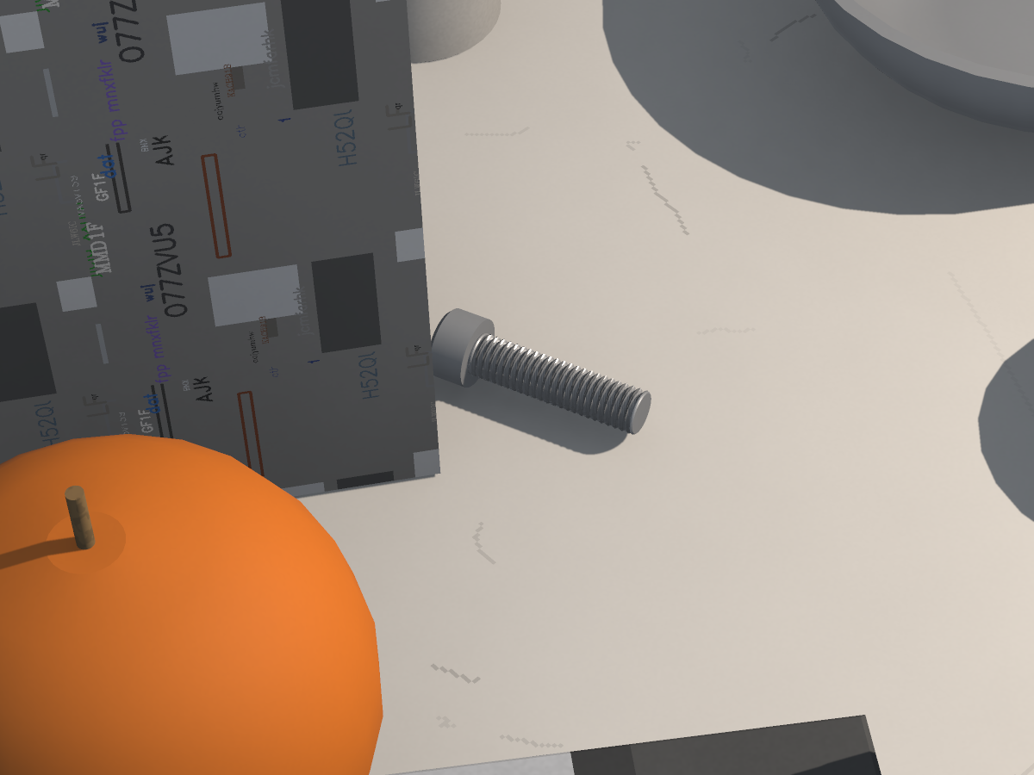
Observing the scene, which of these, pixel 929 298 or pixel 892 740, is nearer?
pixel 892 740

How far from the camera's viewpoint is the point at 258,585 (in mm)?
356

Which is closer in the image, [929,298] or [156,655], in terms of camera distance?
[156,655]

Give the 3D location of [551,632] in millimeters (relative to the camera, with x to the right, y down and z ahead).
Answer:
(6, 39, 427)

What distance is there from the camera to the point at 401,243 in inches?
16.07

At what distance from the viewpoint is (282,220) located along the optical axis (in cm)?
40.0

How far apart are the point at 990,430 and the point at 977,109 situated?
61 mm

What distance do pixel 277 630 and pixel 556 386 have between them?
0.357ft

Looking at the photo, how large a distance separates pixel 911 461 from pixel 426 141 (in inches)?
4.57

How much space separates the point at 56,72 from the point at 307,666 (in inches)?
3.53

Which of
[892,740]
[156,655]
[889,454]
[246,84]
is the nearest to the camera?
[156,655]

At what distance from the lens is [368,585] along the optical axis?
43.5cm

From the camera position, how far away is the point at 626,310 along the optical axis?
0.47 metres

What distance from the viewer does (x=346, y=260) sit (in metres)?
0.41

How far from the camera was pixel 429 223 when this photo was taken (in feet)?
1.61

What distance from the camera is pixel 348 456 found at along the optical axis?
442mm

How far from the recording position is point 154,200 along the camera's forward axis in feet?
1.29

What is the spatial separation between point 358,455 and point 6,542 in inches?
3.77

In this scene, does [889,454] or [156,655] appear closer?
[156,655]

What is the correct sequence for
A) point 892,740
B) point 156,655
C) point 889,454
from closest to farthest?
point 156,655 < point 892,740 < point 889,454

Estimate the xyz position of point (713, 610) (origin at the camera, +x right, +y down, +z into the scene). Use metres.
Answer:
(0.031, 0.036, 0.429)

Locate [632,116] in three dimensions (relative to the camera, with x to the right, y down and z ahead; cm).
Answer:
(2.2, -5.1, 50.9)

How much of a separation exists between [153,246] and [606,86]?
0.14 m
